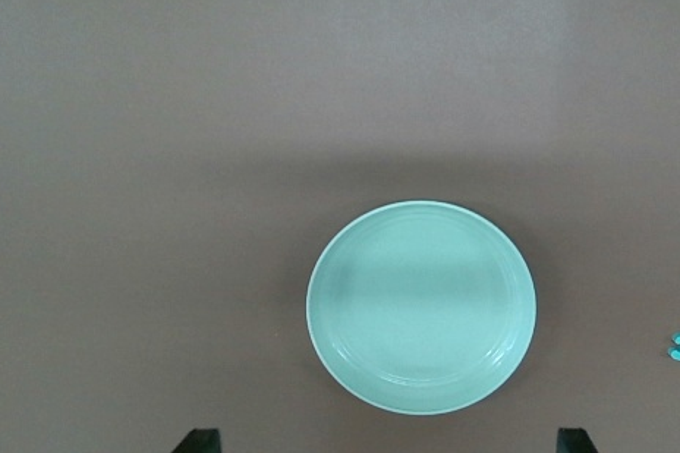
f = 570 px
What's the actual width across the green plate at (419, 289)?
about 19.6cm
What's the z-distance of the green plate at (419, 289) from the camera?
about 50.3cm
